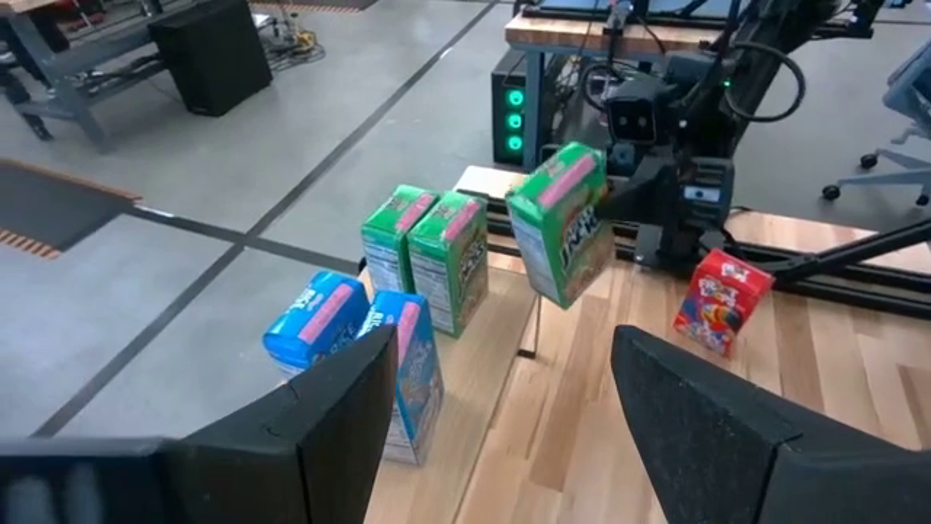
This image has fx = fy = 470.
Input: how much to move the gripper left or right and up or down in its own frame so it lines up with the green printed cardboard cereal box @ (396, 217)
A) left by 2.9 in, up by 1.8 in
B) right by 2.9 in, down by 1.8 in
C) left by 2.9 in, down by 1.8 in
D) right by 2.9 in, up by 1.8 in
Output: C
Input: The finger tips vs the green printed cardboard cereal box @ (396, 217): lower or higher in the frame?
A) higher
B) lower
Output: B
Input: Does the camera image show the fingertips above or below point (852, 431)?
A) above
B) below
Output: A
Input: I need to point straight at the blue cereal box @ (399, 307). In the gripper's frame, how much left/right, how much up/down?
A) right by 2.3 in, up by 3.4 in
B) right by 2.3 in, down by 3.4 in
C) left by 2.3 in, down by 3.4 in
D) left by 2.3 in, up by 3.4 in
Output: C
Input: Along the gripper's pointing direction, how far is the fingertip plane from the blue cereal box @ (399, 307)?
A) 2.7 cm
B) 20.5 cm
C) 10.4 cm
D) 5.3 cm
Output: B
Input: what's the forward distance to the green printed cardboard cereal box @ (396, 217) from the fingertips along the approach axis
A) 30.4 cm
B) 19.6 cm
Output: A
